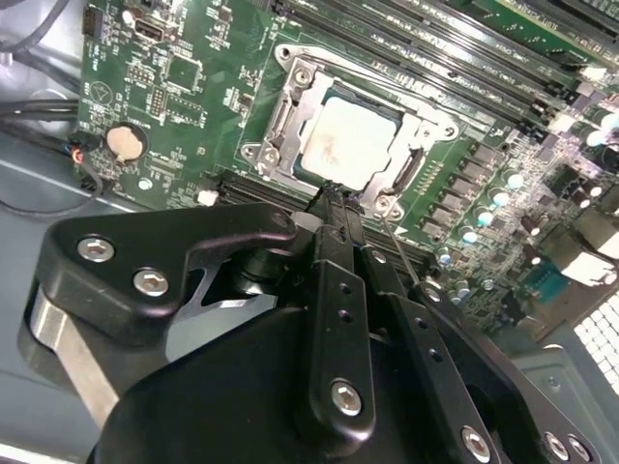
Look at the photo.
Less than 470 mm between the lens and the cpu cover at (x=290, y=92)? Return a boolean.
true
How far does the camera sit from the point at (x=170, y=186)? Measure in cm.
approximately 23.3 cm
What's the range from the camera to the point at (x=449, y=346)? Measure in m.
approximately 0.102 m
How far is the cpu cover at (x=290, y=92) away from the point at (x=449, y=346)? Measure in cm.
approximately 14.4 cm
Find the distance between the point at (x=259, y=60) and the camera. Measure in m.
approximately 0.191 m
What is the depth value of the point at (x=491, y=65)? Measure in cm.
approximately 18.2 cm
